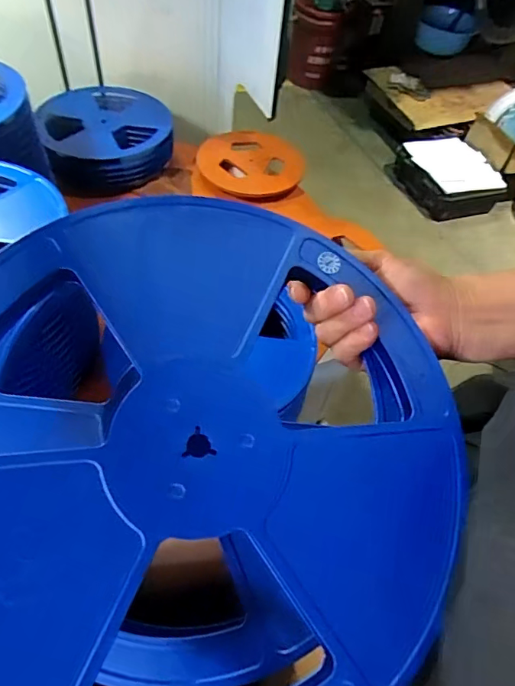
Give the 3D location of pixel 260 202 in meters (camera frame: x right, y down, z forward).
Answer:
(0.008, -0.344, 1.187)

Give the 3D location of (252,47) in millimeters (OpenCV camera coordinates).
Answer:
(-13, -802, 1322)

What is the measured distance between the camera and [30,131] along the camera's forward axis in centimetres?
100.0

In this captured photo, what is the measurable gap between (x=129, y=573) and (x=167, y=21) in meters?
1.412

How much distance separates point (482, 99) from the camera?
7.490 ft

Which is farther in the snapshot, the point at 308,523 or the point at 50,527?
the point at 308,523

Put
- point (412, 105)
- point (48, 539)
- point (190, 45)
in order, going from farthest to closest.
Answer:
point (412, 105) → point (190, 45) → point (48, 539)

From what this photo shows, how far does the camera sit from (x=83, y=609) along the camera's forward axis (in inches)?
9.46

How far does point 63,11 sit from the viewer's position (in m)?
1.159

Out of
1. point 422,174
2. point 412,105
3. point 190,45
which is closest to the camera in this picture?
point 190,45

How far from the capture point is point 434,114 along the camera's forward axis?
2253 millimetres

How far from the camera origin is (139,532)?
0.255m

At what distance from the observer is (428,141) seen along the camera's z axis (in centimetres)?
212.2

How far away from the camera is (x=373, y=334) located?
31.4 cm

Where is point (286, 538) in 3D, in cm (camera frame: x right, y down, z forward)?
(1.6, 10.8, 26.9)

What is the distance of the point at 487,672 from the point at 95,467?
205 millimetres

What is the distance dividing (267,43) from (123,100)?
0.420 m

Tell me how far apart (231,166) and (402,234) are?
1035 mm

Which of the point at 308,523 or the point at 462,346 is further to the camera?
the point at 462,346

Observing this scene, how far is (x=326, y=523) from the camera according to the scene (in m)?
0.280

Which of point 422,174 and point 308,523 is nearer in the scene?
point 308,523

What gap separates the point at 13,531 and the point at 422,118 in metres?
2.464
